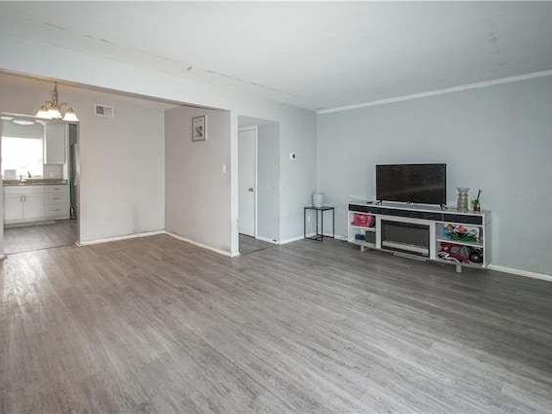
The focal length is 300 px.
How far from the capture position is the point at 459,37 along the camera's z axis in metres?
2.72

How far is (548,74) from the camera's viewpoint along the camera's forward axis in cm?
359

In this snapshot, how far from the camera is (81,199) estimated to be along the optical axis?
5199mm

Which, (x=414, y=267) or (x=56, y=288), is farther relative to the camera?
(x=414, y=267)

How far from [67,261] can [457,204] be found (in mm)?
5632

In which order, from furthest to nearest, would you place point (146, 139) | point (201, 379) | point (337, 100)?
point (146, 139) > point (337, 100) > point (201, 379)

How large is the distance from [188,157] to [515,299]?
16.7 ft

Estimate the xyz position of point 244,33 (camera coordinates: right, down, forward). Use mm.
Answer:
(-277, -1513, 2633)

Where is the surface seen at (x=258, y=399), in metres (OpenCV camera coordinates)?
(-0.10, 1.11, 1.74)

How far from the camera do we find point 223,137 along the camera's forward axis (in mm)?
4693

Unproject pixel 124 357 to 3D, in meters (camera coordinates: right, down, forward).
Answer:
(-1.07, 1.06, 2.12)

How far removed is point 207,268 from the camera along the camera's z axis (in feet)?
13.4

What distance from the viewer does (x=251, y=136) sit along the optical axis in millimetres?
5864

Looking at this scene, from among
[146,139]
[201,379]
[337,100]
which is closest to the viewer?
[201,379]

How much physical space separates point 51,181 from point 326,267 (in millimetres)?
7247

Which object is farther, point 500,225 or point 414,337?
point 500,225

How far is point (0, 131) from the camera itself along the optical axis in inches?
172

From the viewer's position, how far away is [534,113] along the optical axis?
3.71m

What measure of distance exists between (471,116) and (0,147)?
6.74m

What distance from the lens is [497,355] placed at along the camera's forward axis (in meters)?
2.18

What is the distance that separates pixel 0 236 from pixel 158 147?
9.66 feet

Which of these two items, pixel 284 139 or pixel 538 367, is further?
pixel 284 139

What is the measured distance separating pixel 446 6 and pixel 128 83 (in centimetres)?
318
